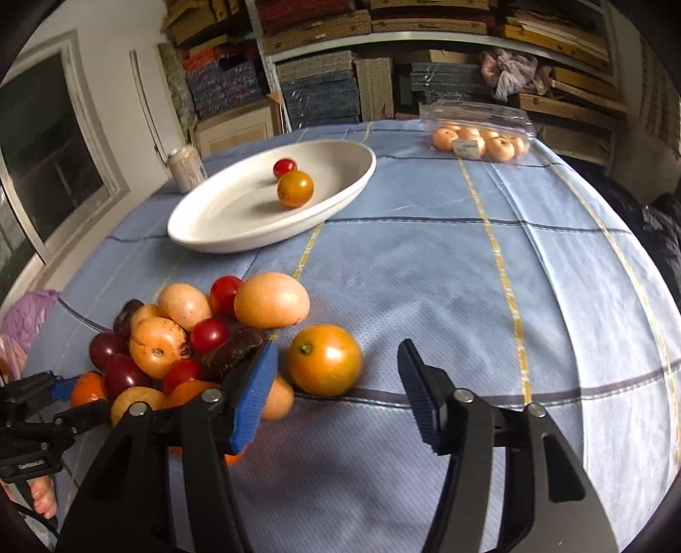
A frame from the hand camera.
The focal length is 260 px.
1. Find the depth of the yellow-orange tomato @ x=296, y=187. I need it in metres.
~0.248m
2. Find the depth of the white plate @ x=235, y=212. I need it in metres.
~0.303m
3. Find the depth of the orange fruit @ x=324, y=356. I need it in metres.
~0.118m
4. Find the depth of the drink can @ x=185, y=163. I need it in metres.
~0.403m
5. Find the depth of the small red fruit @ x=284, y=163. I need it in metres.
~0.315m
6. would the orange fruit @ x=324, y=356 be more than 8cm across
Nope
